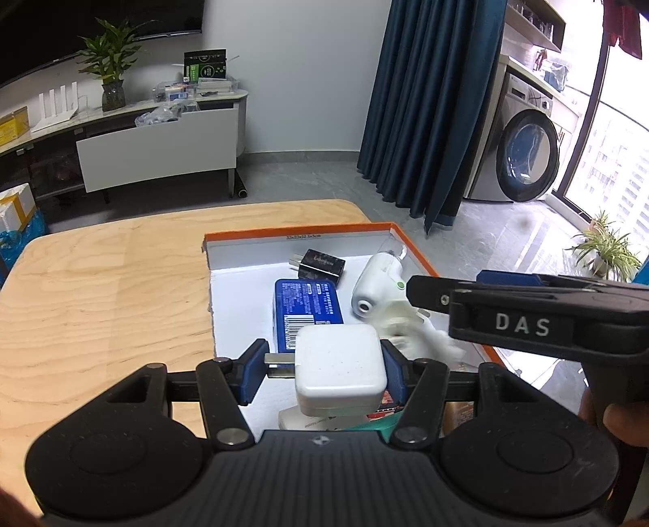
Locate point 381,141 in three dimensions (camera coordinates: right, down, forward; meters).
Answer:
(0.290, -0.676, 1.371)

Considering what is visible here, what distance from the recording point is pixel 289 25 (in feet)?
3.457

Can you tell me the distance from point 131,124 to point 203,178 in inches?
20.66

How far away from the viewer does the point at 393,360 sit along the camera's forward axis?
0.117 metres

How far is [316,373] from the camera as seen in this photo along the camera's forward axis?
0.399 ft

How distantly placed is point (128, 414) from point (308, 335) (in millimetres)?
90

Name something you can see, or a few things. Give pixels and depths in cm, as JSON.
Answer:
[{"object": "orange-rimmed white box", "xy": [300, 234], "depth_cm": 33.6}, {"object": "blue tin", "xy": [308, 310], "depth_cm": 25.8}, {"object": "black charger", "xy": [322, 264], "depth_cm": 33.0}, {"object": "wooden table", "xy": [106, 283], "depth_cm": 29.2}, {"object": "white square charger", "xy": [338, 371], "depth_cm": 12.2}]

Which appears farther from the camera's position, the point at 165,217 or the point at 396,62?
the point at 396,62

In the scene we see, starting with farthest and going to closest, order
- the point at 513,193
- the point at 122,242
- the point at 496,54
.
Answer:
the point at 513,193 > the point at 496,54 > the point at 122,242

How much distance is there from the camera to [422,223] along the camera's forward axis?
1.295 metres

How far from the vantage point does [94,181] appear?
0.822 meters

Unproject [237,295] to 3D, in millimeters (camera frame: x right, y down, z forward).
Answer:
(-88, 18, 303)

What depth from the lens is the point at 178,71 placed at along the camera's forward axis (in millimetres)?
1041

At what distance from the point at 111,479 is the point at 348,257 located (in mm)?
345

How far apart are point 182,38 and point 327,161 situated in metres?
1.072

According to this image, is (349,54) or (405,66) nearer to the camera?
(405,66)

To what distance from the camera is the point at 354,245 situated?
1.190ft

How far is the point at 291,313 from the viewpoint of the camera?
0.254 metres
